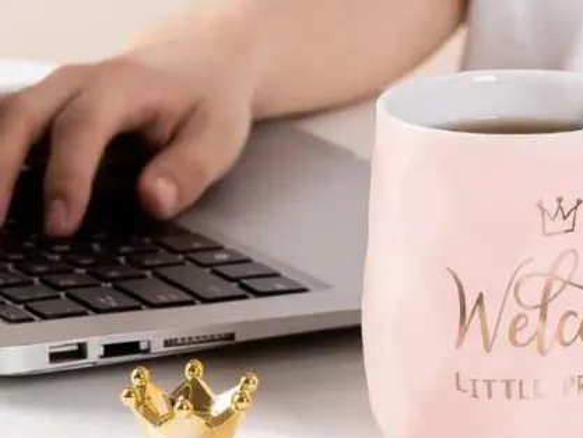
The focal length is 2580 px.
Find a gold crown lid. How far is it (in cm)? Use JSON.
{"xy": [189, 414], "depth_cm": 76.7}
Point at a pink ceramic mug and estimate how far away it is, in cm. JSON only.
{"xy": [522, 277], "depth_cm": 75.4}
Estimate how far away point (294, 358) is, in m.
0.902
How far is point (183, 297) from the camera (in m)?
0.910
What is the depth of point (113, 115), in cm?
110.2
